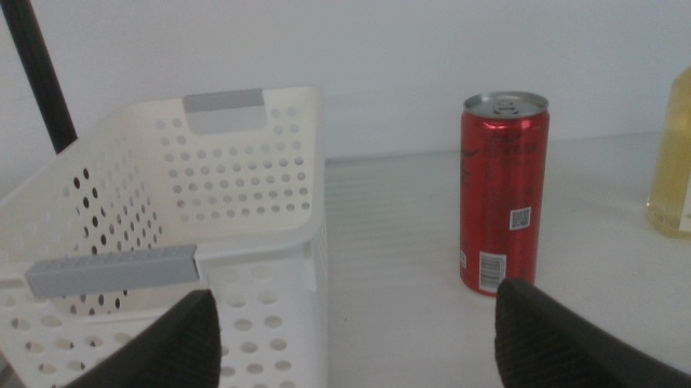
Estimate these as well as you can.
* **the can seen at (504, 119) forward separation from the gripper tips along the tool axis:** 20.9 centimeters
* **the bottle seen at (671, 190) lateral side vs the fingertips:** right
* **the can seen at (504, 119) alignment move from the gripper's centerline:** 9.8 centimeters right; 0.4 centimeters up
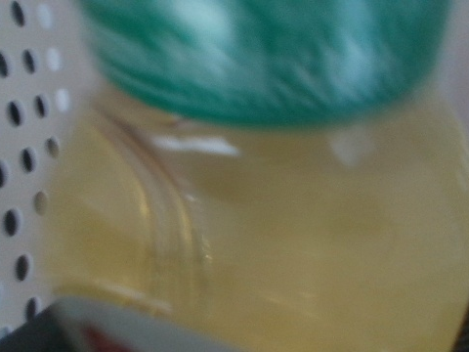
* **the bottle seen at (271, 220) forward separation from the gripper tips along the tool axis:** 8.3 centimeters
